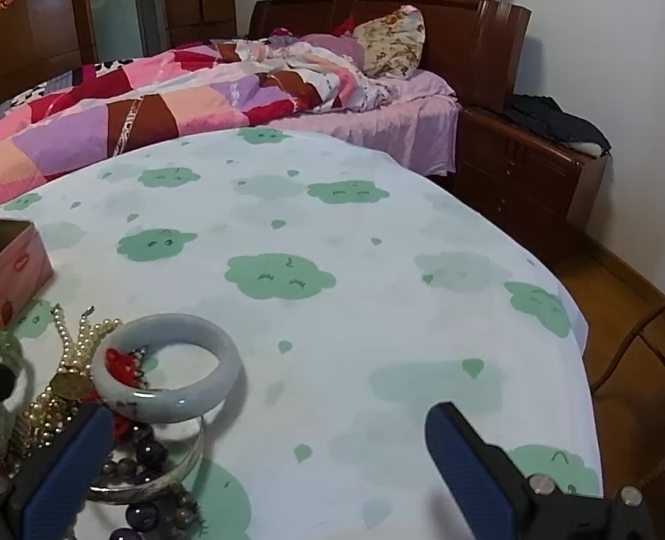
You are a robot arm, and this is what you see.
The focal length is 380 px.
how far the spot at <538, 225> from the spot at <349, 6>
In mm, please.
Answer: The distance is about 1486 mm.
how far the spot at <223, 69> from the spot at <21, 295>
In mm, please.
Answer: The distance is about 1151 mm.
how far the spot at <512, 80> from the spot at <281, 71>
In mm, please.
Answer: The distance is about 901 mm.
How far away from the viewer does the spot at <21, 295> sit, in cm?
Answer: Somewhere near 20.3 cm.
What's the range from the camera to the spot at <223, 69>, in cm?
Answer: 110.6 cm, roughly.
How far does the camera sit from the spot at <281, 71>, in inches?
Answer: The camera is 45.2 in from the spot at <281, 71>.
